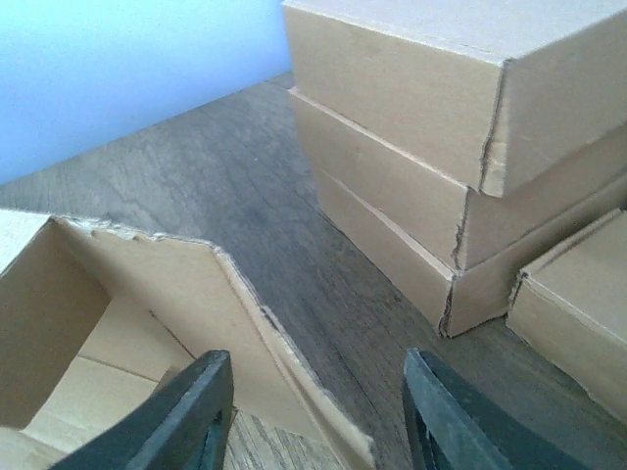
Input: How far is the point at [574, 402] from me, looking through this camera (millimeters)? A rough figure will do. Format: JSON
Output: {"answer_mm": 220}
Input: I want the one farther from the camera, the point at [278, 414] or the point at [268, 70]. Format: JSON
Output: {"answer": "point at [268, 70]"}
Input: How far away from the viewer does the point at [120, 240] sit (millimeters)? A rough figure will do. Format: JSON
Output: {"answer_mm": 117}
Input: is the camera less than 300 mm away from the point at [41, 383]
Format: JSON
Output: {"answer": true}
